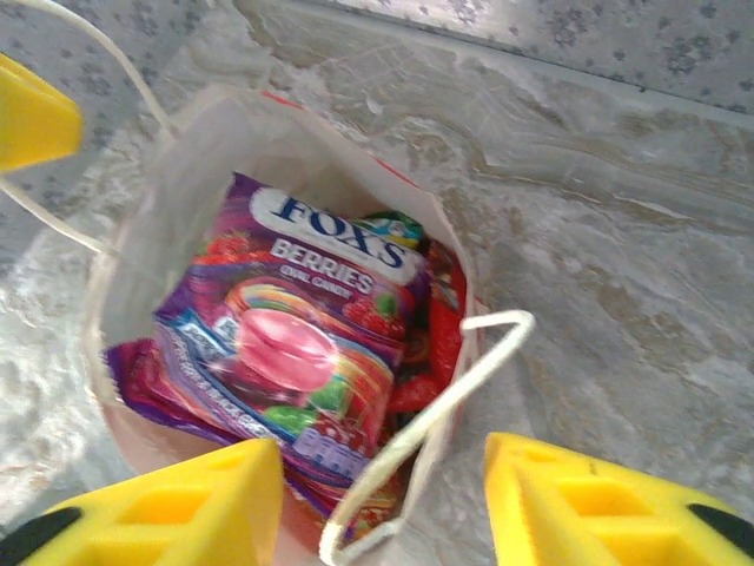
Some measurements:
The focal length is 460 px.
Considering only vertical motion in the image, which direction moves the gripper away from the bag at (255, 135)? down
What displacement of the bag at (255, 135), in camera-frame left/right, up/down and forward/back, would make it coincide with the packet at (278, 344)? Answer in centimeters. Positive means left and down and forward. [-2.7, 11.6, -5.7]
